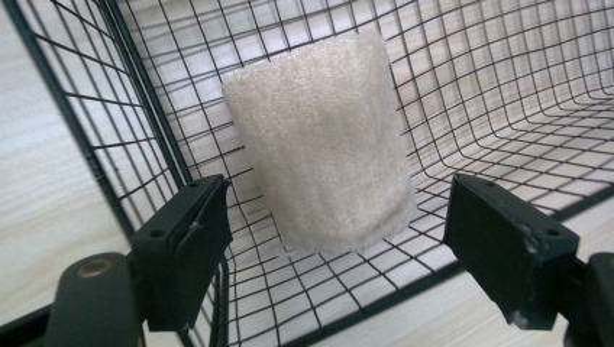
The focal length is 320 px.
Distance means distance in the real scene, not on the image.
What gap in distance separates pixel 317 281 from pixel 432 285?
0.311 ft

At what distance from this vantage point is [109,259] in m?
0.06

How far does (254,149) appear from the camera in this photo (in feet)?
0.38

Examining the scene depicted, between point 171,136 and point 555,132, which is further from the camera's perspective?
point 555,132

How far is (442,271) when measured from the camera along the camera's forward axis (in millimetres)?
91

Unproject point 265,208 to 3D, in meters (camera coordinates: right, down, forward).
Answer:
(-0.022, 0.019, 0.167)

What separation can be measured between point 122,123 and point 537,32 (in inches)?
9.55

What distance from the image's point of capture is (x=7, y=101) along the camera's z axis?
134 mm

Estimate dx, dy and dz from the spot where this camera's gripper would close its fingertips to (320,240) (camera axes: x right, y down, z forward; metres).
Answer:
(-0.005, 0.017, 0.001)

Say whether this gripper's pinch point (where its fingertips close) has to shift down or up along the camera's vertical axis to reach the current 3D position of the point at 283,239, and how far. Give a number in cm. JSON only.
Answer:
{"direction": "down", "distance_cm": 1.9}

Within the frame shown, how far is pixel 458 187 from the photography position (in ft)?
0.30

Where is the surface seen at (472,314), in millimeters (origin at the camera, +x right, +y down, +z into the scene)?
(113, 96, 213)

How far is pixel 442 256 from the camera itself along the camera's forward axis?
0.20 metres

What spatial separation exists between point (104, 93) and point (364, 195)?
125mm

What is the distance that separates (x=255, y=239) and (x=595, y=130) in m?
0.24

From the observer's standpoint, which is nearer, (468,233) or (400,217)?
(468,233)

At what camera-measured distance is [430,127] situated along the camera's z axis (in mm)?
185

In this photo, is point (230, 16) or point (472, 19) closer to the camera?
point (230, 16)

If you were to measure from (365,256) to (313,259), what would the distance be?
3.2 cm

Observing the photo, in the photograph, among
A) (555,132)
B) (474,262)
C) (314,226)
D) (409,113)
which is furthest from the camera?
(555,132)

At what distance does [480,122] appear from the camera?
0.19m

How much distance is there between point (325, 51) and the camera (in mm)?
97

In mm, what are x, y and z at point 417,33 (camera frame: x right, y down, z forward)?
(62, -78, 175)

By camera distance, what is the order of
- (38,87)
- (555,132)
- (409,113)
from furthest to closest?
(555,132) > (409,113) > (38,87)

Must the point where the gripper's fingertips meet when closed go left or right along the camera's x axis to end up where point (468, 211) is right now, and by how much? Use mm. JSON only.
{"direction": "right", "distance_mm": 36}

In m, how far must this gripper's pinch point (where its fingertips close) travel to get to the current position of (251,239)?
0.07

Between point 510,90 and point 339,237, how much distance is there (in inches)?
6.29
